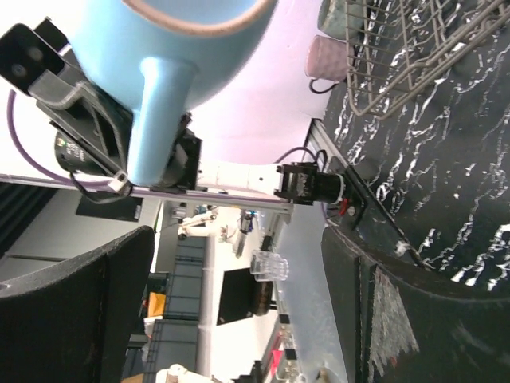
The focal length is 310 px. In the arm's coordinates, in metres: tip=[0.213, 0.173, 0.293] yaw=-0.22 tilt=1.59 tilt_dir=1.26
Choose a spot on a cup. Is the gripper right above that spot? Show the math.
Cup: pixel (179, 44)
Spot straight below the gripper: right of the image
Gap right in the image ~ 0.080 m (measured parallel to the ground, though from here the point appears left of the landing spot)
Gap up in the image ~ -0.003 m
Image right, in the arm's axes = (cos(yaw), sin(yaw)) = (cos(-0.22), sin(-0.22)) = (0.976, -0.218)
Image up, in the arm's axes = (-sin(yaw), cos(yaw)) = (0.218, 0.976)
Move = gap right * image right + gap up * image up = 0.080 * (0.976, -0.218) + (-0.003) * (0.218, 0.976) = (0.077, -0.020) m
Target = tip + move = (0.213, 0.173) + (0.077, -0.020) = (0.290, 0.153) m
Length of the move = sqrt(0.077**2 + (-0.020)**2) = 0.080 m
Lined up (within 0.02 m)? 0.080 >= 0.02, so no
